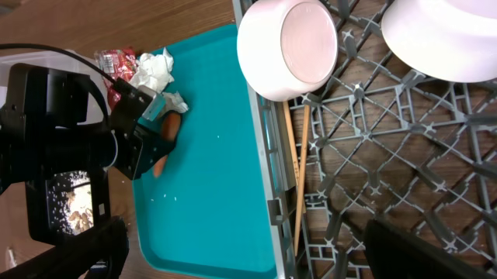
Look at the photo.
Input: distance left right from fingers to the white bowl seen at (287, 43)? Measure in mm.
Output: 39 mm right
Input: What's the approach distance from the fingertips to the teal tray seen at (204, 232)? Measure in mm.
Output: 263 mm
Input: Report the horizontal and vertical correction that brings the gripper in line with the teal tray seen at (204, 232). Measure in mm.
Output: 75 mm left, 266 mm down
Input: How far does the arm still need to advance before the fingertips are even with the white bowl seen at (287, 43)? Measure in mm.
Output: 186 mm
